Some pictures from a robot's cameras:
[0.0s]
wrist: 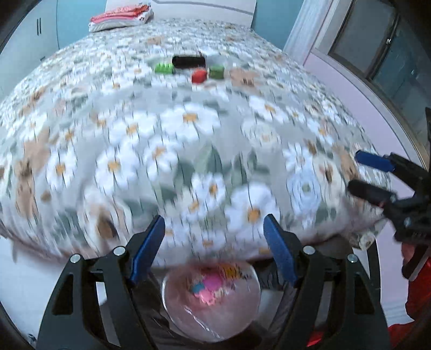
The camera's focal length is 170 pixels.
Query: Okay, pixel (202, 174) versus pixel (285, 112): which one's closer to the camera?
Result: pixel (202, 174)
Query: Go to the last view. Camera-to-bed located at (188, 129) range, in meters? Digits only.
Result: 0.206
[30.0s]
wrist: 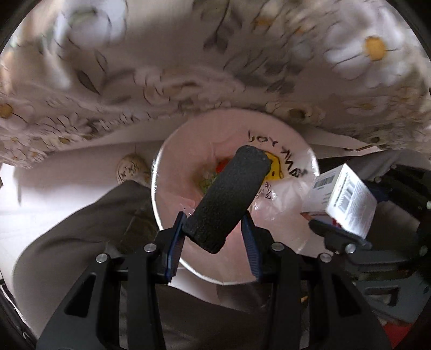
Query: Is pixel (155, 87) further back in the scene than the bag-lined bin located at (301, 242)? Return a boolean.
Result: false
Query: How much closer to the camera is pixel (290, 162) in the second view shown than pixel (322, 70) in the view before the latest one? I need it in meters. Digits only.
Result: 0.884
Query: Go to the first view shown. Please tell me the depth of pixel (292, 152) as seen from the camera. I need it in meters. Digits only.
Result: 0.225
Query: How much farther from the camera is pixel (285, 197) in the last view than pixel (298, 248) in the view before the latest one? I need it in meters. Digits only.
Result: 0.210
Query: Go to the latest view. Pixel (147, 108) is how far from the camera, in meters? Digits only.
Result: 0.140
